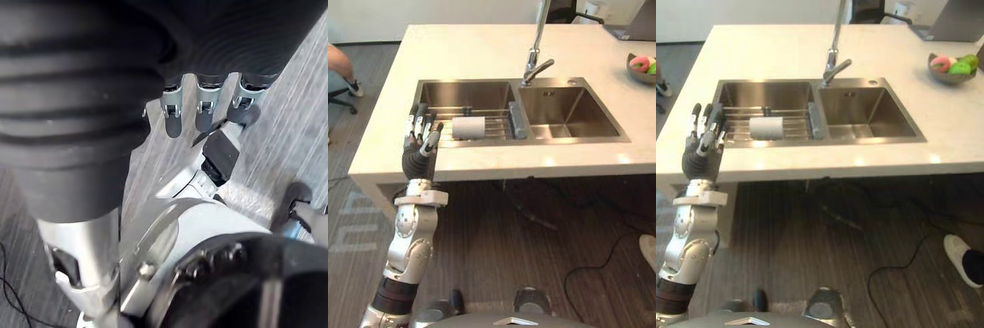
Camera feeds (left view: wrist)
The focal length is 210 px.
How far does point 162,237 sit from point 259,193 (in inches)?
23.49

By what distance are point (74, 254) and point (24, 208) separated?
824 millimetres

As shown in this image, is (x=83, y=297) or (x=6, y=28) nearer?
(x=6, y=28)

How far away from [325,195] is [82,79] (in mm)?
760

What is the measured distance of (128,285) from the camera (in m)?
0.100

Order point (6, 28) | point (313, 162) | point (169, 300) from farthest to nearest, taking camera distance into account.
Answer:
point (313, 162), point (169, 300), point (6, 28)

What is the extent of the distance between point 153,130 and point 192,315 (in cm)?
59.2

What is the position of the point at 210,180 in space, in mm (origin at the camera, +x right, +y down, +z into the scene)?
(68, 24, 304)

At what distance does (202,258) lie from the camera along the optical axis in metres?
0.087

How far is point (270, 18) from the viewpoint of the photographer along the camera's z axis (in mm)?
65

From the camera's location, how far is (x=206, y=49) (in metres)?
0.073

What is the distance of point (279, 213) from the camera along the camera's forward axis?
630mm

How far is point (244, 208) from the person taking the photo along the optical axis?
0.638 metres

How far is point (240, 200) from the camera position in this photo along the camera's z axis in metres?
0.637

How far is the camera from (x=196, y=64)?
0.080m

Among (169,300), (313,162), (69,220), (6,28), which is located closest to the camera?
(6,28)

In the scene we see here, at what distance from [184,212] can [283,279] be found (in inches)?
2.32

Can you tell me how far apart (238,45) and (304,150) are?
2.140 feet

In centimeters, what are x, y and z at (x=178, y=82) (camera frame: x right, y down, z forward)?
(1.1, -6.3, 16.2)

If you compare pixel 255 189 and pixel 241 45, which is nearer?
pixel 241 45

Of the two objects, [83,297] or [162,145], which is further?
[162,145]

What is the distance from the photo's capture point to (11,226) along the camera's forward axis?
29.17 inches

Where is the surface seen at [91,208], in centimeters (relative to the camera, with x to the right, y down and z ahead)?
(-2.2, 1.4, 6.2)
